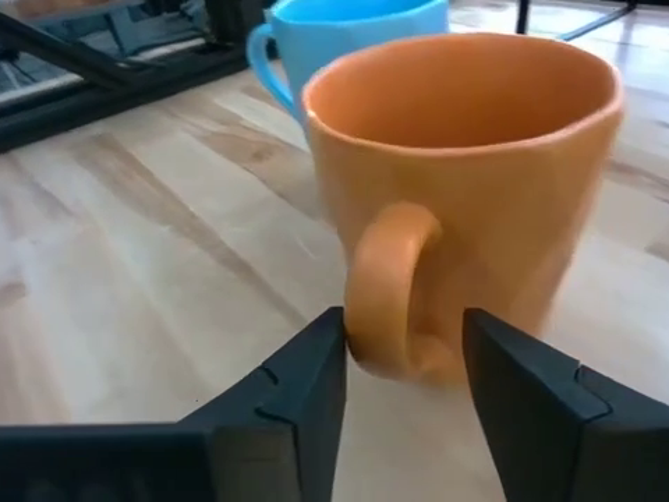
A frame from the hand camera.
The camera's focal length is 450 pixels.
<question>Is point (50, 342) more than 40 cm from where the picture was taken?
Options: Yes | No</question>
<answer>No</answer>
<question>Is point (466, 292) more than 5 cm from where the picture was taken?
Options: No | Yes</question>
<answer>Yes</answer>
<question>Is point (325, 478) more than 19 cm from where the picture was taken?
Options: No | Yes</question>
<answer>No</answer>
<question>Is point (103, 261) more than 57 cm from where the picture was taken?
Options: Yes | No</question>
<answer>No</answer>
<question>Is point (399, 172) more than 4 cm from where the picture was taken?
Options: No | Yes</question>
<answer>Yes</answer>
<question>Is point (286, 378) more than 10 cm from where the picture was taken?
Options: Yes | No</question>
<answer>No</answer>
